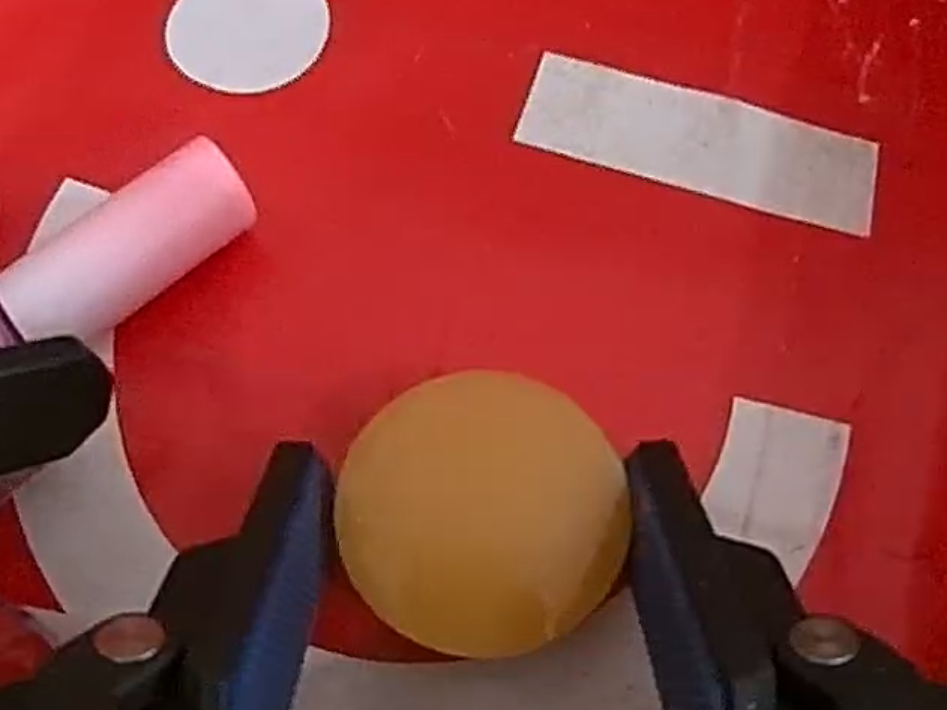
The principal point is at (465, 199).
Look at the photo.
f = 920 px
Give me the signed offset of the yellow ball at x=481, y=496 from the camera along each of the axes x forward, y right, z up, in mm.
(109, 1, -32)

